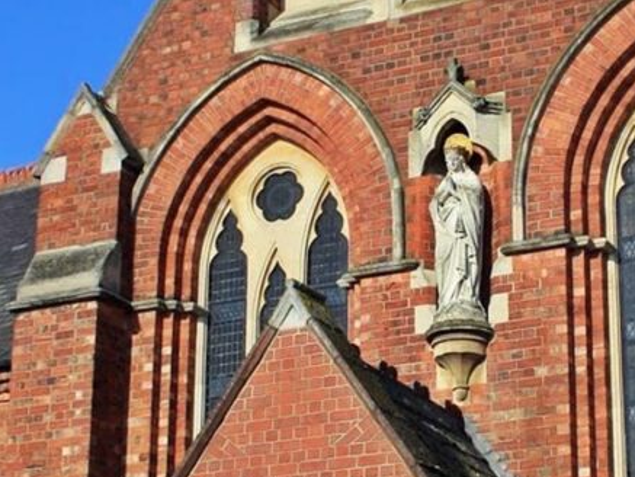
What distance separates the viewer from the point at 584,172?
20242 millimetres

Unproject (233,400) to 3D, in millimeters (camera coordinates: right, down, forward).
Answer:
(-741, 1429, 17638)

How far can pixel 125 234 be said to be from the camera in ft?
73.5

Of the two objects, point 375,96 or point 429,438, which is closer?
point 429,438

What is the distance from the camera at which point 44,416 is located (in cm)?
2145

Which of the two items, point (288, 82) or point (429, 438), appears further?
point (288, 82)

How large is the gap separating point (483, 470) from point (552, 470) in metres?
0.78

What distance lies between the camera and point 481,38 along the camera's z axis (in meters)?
21.2

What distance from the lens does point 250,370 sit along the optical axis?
1764 centimetres

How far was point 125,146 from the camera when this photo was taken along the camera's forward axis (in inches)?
891

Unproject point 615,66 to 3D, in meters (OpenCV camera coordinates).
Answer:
(3.06, -1.77, 20.31)

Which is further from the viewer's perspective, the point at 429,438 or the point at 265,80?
the point at 265,80

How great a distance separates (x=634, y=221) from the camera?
66.1ft

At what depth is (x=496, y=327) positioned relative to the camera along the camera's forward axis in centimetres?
1991

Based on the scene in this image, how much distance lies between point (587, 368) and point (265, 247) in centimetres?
432

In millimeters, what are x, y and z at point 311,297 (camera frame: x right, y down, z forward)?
(-52, 531, 17992)

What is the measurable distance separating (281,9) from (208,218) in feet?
8.67

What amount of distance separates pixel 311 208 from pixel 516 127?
2.68 metres

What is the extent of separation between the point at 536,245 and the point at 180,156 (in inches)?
184

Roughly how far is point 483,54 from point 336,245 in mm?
2626

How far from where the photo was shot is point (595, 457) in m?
19.3
